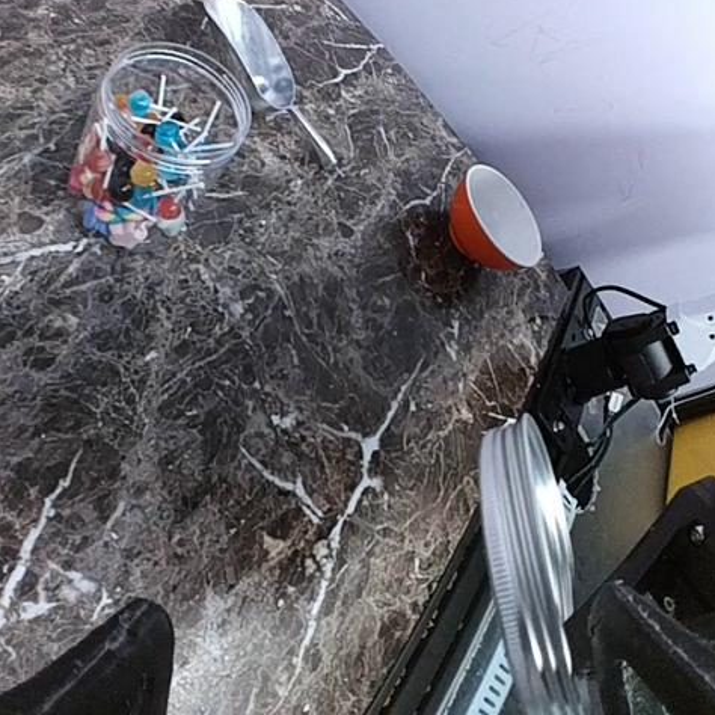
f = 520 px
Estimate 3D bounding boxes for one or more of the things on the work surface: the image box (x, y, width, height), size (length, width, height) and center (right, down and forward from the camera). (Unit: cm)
1. clear jar: [68, 44, 184, 205], [8.7, 8.5, 9.2], [-12.3, -11.9, 27.2] cm

